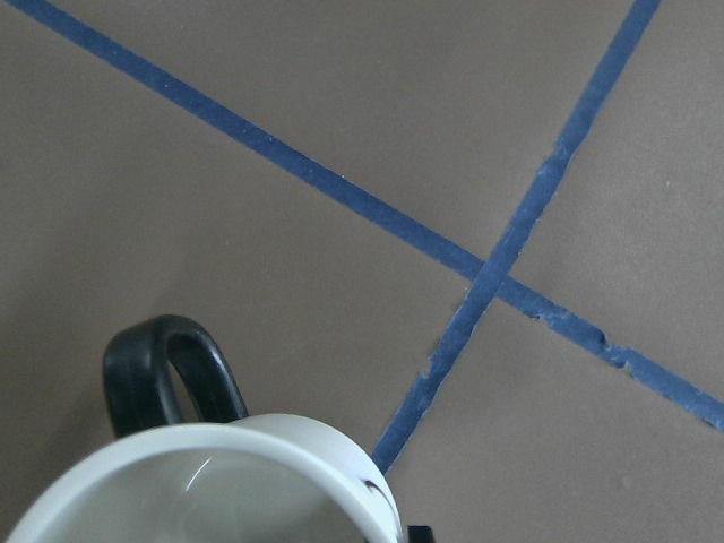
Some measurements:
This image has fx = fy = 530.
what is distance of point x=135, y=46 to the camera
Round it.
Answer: About 9 in.
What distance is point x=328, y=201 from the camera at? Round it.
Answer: About 9 in.
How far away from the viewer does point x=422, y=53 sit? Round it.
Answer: About 9 in.
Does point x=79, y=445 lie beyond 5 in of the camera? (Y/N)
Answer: Y.
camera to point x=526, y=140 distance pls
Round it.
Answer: About 9 in.
